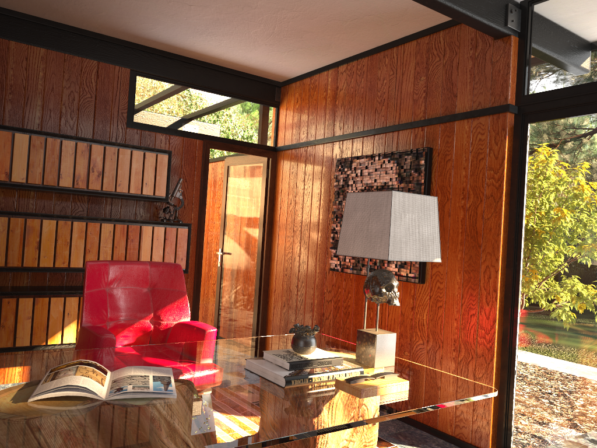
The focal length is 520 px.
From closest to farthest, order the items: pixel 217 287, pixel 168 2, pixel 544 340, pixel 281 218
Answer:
pixel 544 340, pixel 168 2, pixel 281 218, pixel 217 287

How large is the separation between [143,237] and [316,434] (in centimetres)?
269

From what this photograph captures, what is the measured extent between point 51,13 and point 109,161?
3.51ft

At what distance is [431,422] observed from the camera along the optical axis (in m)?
3.19

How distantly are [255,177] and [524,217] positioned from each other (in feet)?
8.91

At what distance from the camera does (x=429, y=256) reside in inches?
84.2

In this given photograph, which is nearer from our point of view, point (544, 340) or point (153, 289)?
point (544, 340)

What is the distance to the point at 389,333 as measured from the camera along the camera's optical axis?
2203 mm

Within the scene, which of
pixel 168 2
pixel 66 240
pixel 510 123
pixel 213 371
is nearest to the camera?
pixel 213 371

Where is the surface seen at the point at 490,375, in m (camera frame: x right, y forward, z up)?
(1.07, 2.89, -0.84)

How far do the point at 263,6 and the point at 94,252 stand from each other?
1999 mm

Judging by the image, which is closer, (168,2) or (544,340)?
(544,340)

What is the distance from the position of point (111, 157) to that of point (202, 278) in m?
2.56

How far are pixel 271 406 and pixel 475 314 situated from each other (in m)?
1.77

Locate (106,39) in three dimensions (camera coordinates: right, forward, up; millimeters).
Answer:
(-1443, 3895, 1386)

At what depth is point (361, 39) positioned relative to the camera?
12.0ft

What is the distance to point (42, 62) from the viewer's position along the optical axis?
3667 mm

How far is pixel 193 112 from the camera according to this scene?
14.3 ft

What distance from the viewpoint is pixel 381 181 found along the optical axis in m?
3.59

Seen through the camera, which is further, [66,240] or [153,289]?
[66,240]

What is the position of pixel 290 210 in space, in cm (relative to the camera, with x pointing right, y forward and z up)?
(-7, 458, 12)

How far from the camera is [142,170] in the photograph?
380 centimetres

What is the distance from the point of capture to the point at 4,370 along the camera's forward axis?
179 cm
